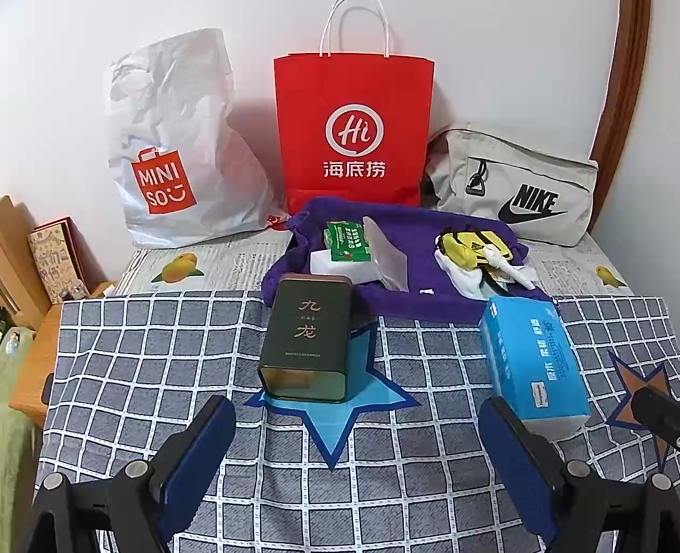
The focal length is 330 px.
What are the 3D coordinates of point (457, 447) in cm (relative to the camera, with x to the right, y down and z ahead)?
(11.1, 16.0, 26.9)

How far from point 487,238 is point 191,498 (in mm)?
485

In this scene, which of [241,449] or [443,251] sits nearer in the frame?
[241,449]

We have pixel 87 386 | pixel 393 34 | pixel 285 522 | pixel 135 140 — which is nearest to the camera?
pixel 285 522

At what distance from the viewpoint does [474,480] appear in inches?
9.54

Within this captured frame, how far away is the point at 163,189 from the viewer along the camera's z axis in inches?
16.18

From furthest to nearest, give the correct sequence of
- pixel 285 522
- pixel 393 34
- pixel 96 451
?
pixel 393 34 > pixel 96 451 > pixel 285 522

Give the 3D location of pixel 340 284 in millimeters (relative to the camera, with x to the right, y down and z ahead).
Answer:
(1, 9, 351)

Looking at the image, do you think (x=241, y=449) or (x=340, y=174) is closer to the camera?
(x=241, y=449)

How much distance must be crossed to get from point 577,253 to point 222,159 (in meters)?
0.64

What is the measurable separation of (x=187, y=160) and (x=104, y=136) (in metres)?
0.34

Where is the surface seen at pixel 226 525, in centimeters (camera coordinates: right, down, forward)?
(-10.2, 20.9, 21.3)

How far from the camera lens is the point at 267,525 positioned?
8.26 inches

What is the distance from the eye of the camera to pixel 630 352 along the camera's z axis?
34.0 centimetres

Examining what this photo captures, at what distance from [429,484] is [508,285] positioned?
0.30m

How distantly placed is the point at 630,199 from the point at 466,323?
0.60 metres

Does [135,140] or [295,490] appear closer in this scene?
[295,490]

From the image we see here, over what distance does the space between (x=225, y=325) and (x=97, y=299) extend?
8.44 inches

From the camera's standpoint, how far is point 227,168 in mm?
431

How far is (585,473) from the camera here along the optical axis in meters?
0.06

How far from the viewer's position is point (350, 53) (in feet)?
1.50

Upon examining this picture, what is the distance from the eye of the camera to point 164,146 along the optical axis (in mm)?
369

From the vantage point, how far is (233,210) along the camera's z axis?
48.1 cm
